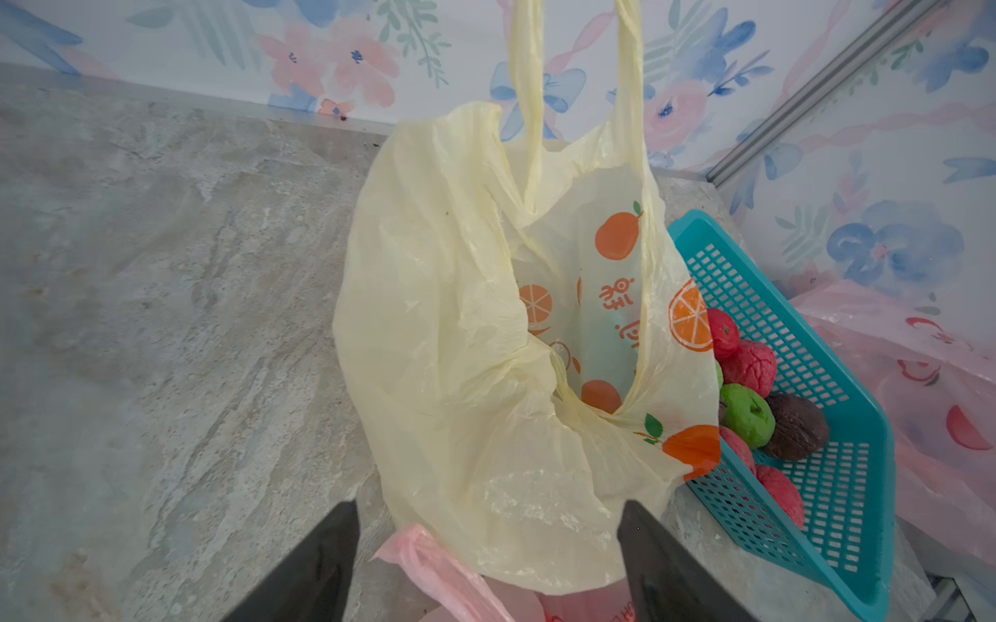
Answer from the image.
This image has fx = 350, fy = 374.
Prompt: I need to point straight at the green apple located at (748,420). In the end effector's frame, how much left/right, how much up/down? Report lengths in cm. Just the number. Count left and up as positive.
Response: -28.9, -18.5

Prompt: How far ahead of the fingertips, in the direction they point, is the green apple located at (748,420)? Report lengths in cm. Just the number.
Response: 23.6

